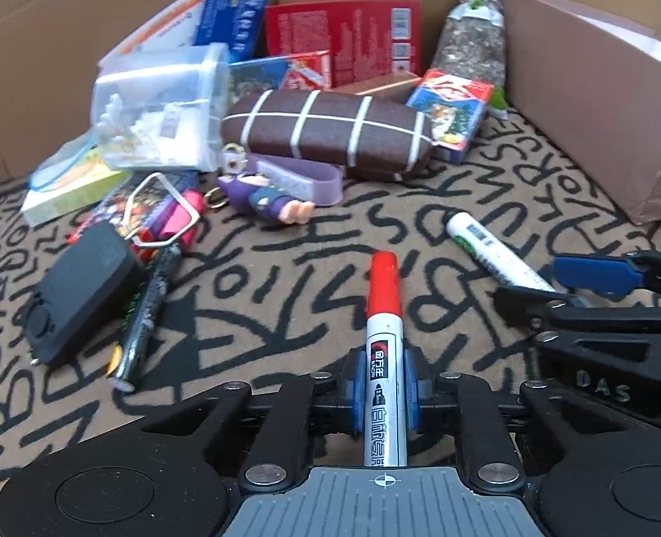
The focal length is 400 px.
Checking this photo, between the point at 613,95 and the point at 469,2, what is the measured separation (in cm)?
18.1

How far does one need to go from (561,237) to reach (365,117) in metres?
0.154

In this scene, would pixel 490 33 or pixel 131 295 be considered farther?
pixel 490 33

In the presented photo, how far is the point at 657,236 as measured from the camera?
21.9 centimetres

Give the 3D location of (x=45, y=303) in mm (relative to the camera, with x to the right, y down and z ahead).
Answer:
(-165, 20, 183)

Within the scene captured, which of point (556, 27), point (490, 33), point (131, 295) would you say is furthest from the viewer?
point (490, 33)

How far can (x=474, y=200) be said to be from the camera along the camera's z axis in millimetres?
250

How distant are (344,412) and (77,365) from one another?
0.557 feet

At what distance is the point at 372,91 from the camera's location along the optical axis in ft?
0.980

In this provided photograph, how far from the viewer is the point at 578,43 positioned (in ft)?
0.774

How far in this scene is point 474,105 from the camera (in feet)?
0.951

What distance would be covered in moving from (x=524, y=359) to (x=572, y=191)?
165mm

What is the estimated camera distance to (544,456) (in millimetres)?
66

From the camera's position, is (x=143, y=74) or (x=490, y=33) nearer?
(x=143, y=74)

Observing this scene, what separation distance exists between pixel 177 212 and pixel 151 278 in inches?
2.22

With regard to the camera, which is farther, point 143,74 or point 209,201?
point 209,201

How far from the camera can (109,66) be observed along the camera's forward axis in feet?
0.697

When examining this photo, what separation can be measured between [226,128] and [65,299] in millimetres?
169

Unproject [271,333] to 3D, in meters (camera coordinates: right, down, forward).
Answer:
(-0.029, 0.031, 0.189)

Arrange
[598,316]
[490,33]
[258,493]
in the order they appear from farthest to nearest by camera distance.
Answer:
1. [490,33]
2. [598,316]
3. [258,493]

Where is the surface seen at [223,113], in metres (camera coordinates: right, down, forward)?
(-0.086, -0.119, 0.284)

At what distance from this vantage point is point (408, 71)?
330 millimetres

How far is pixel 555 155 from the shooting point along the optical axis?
0.969ft
